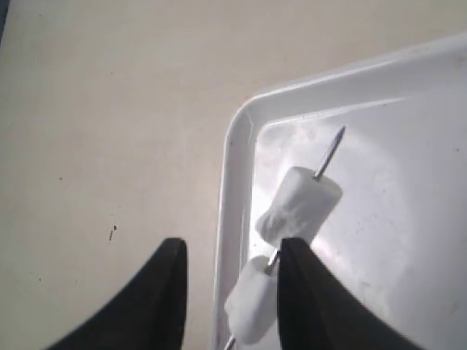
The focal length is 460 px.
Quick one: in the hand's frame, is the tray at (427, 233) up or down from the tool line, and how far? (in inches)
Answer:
0.8 down
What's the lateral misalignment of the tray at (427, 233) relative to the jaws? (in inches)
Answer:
3.0 to the right
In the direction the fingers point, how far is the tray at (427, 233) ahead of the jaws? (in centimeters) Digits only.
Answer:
5.3
